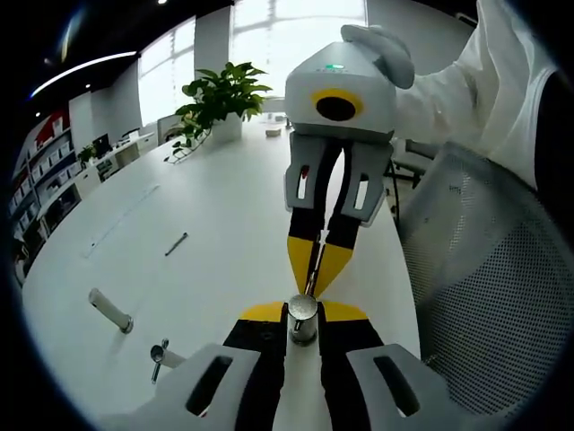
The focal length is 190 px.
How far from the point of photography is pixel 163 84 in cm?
206.9

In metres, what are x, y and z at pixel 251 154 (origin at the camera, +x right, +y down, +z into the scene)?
(-0.153, -0.204, 0.567)

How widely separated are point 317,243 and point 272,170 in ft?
1.16

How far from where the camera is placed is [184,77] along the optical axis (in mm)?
1993

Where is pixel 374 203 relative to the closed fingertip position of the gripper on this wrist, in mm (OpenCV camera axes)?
(51, -70, 16)

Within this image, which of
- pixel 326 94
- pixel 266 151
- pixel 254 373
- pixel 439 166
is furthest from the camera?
pixel 266 151

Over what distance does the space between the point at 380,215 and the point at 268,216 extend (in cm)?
19.0

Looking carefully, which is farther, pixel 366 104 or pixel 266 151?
pixel 266 151

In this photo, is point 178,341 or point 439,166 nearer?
point 178,341

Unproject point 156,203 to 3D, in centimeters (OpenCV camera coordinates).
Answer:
(-33.2, -3.6, 34.8)

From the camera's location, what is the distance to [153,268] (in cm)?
20.8

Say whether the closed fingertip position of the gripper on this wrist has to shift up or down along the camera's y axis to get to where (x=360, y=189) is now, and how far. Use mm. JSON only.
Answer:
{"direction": "up", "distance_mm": 81}

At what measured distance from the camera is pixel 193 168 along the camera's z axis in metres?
0.50

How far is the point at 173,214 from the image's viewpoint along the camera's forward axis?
1.028 feet

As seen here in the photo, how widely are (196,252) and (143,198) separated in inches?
12.27

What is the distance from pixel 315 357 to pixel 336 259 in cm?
9.5

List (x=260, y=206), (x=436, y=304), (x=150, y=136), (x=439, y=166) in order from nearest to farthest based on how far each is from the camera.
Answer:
(x=436, y=304) < (x=439, y=166) < (x=260, y=206) < (x=150, y=136)

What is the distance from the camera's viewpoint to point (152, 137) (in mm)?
2205

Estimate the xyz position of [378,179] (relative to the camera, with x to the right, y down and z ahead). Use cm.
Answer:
(5.9, -3.0, 13.1)

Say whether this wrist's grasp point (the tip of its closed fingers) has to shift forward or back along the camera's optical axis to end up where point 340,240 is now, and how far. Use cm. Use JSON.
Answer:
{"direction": "forward", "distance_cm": 2.0}

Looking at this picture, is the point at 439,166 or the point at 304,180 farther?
the point at 439,166

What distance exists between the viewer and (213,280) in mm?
203

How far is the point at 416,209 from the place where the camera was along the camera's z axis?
0.26 metres

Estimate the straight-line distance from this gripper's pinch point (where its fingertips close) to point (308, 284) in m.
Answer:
0.03

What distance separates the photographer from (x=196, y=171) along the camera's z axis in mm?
477

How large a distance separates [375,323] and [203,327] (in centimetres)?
17.7

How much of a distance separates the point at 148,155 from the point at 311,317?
115.1 cm
